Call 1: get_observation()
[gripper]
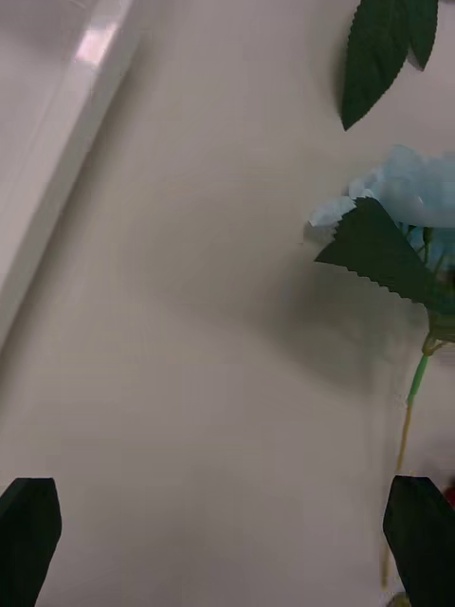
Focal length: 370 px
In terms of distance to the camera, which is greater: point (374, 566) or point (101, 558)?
point (374, 566)

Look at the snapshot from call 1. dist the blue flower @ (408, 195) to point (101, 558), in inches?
11.0 in

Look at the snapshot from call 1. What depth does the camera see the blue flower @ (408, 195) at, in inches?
8.6 in

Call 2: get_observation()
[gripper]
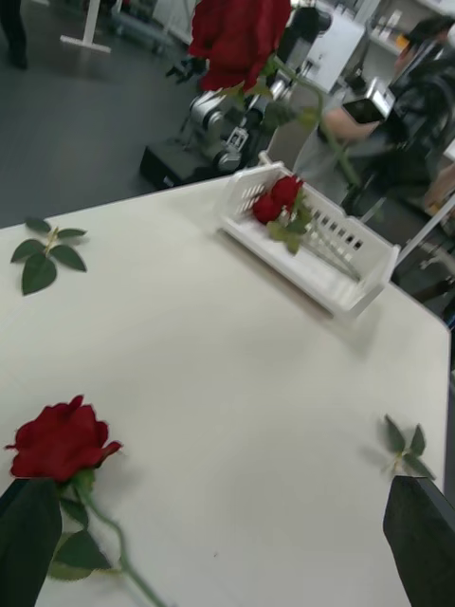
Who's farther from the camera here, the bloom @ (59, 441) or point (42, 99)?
point (42, 99)

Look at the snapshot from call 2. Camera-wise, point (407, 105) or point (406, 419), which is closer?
point (407, 105)

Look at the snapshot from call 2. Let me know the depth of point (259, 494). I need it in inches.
16.3 in

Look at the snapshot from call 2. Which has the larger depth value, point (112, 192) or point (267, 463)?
point (112, 192)

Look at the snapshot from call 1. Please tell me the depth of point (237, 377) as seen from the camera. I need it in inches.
8.8 in

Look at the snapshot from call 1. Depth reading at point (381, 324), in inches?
9.5 in

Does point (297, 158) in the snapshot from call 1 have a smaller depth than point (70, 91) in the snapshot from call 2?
yes

